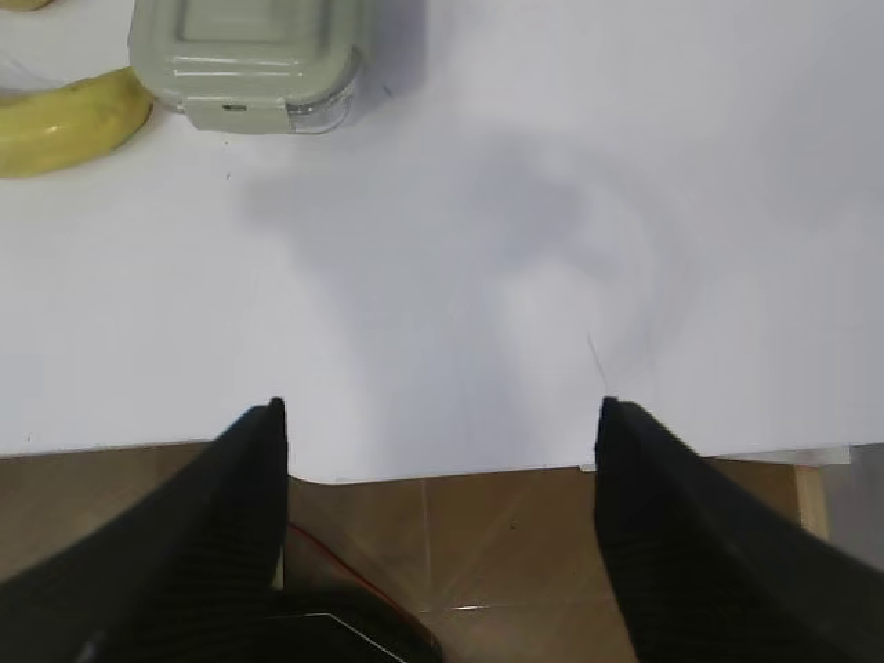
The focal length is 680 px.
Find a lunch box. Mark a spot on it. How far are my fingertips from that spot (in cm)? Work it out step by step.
Where the fingertips would meet: at (438, 448), depth ≈ 12.1 cm
Lunch box: at (250, 57), depth ≈ 29.4 cm
Forward = object depth − fingertip depth = 29.4 − 12.1 = 17.3 cm
Right of the fingertips ≈ -8.3 cm
Down from the fingertips ≈ -13.3 cm
Total distance = √(forward² + right² + down²) = √(17.3² + (-8.3)² + (-13.3)²) = 23.3 cm
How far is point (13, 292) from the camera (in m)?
0.34
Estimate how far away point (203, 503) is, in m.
0.09
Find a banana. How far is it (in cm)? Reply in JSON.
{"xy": [69, 118], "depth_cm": 32.0}
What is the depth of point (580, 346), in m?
0.33
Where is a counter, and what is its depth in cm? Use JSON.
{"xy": [553, 207], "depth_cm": 34.2}
